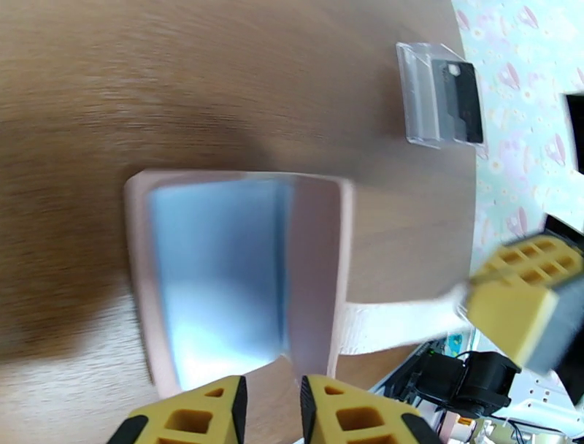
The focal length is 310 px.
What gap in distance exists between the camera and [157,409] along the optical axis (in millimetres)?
64

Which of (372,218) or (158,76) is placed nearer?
(158,76)

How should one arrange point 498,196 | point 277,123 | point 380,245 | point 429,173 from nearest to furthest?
point 277,123
point 380,245
point 429,173
point 498,196

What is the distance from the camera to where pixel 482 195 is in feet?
1.73

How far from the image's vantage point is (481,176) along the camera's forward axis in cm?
52.5

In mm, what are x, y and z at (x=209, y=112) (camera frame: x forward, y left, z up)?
(133, 32, 55)

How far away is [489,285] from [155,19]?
0.18 meters

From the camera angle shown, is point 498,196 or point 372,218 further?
point 498,196

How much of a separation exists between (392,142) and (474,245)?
46.0 centimetres

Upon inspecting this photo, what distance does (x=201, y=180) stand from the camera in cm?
13.2

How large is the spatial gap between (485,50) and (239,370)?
28.89 inches

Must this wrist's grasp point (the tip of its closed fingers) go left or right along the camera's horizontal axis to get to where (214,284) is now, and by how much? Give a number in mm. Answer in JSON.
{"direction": "left", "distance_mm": 31}

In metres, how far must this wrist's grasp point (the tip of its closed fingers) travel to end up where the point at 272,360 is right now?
0.09

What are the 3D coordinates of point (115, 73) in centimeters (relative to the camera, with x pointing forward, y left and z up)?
(10.1, 6.8, 6.5)

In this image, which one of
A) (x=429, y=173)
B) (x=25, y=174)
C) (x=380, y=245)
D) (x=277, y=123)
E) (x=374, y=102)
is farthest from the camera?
(x=429, y=173)

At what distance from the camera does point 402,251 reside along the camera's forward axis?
0.882ft

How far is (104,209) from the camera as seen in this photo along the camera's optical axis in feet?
0.35

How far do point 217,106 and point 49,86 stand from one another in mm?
81

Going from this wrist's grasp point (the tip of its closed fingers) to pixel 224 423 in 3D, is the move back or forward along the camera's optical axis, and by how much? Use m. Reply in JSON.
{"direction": "back", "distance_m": 0.029}

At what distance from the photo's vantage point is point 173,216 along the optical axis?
0.12 meters

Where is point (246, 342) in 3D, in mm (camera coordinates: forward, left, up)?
(154, 17, -59)

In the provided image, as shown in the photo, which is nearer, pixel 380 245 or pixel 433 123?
pixel 380 245

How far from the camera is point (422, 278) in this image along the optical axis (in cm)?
31.1

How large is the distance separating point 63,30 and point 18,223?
0.269ft

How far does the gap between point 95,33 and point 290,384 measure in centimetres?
22.9

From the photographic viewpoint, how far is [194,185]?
0.13 meters

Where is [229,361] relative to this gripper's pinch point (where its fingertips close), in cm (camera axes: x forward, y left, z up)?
(5.9, 2.8, -2.0)
